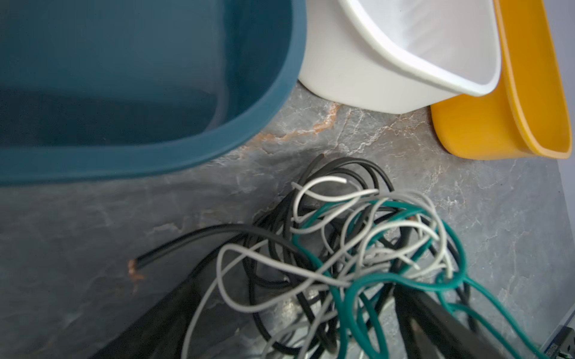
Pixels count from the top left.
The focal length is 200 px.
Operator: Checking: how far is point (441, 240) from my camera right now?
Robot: 0.093 meters.
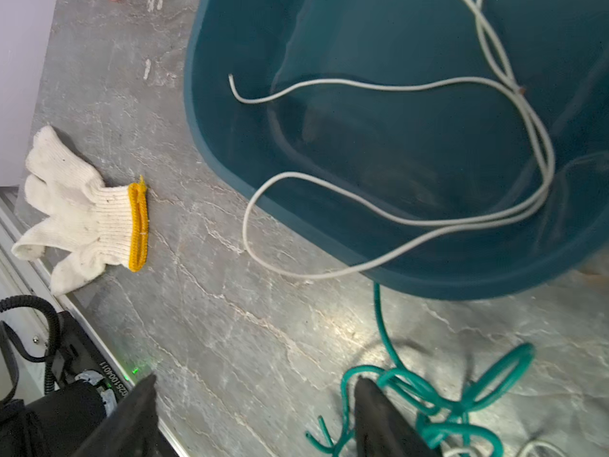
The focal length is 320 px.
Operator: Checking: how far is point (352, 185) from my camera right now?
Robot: 0.182 meters.
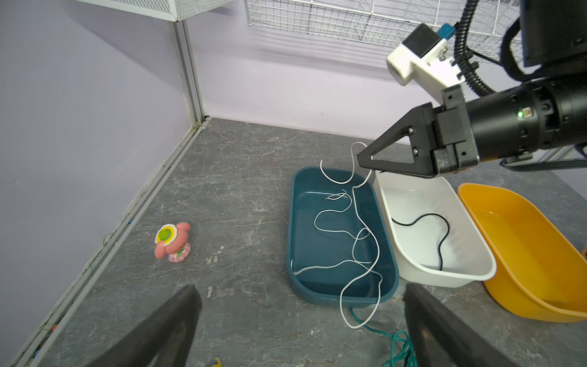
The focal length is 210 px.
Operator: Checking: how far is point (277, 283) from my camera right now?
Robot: 0.332 meters.
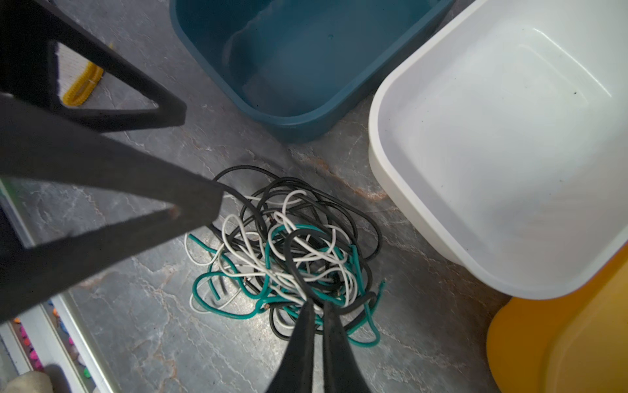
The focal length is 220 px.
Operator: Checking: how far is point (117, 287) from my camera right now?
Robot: 0.198 meters.
